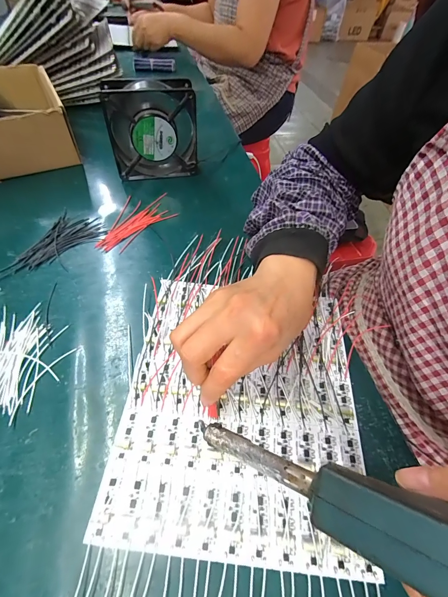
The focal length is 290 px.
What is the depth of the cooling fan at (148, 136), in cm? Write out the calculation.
Edge pixels: (147, 79), (147, 179)
Physical size ≈ 14.6 cm
Size in pixels = 179 − 79 = 100 px
Depth = focal length × physical size / size in pixels = 290 × 14.6 / 100 = 42.3 cm
